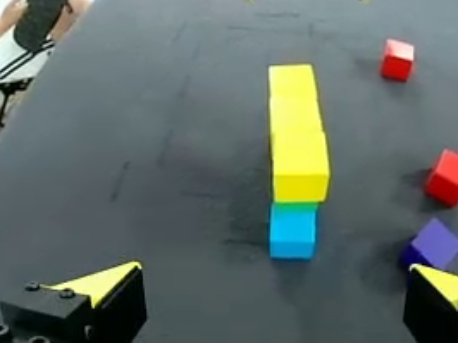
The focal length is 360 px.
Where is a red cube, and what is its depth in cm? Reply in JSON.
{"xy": [453, 173], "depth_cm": 26.4}
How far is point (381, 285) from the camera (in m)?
0.239
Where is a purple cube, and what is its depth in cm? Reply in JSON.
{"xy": [434, 249], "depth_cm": 22.5}
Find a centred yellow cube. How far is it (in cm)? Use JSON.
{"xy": [300, 154], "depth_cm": 20.5}
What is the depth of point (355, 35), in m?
0.426
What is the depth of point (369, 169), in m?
0.303
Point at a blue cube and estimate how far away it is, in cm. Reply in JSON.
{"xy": [293, 224], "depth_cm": 23.8}
